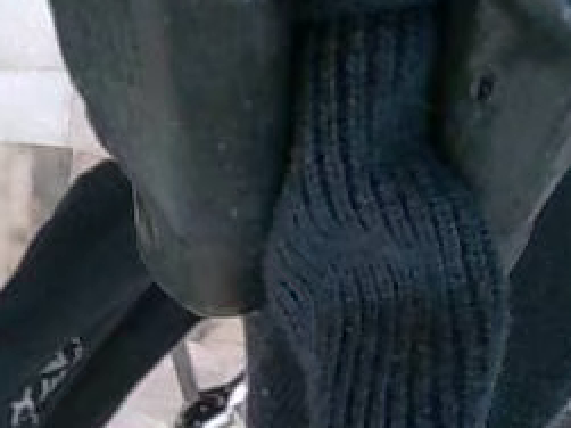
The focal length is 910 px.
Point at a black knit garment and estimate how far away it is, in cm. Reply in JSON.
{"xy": [376, 331], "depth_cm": 6.4}
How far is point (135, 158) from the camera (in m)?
0.074
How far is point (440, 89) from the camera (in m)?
0.066
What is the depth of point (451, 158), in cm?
6.8
